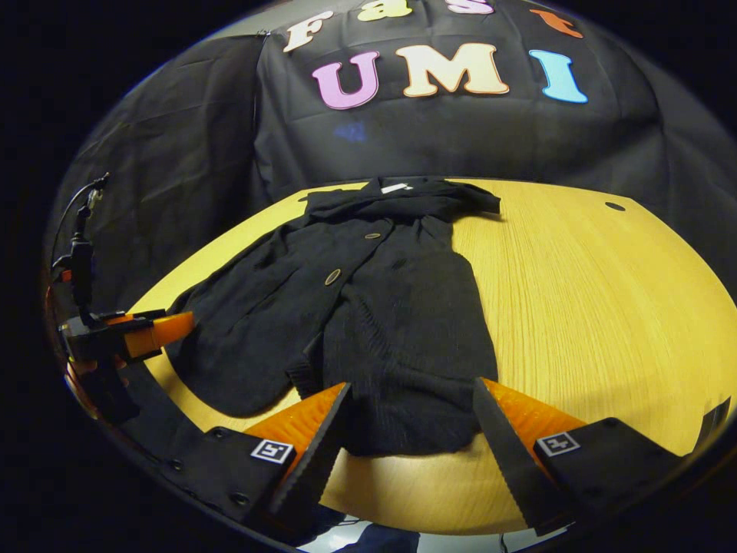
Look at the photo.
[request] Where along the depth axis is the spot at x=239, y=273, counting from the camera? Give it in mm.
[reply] ~330 millimetres
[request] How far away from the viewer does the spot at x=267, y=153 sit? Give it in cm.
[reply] ~95.7 centimetres
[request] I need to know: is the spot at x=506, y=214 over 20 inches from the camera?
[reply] No
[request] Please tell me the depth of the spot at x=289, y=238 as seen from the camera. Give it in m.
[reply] ~0.413 metres
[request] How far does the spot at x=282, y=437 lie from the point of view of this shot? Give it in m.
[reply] ~0.081 metres
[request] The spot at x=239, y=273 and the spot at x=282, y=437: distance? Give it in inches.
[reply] ~11.8 inches
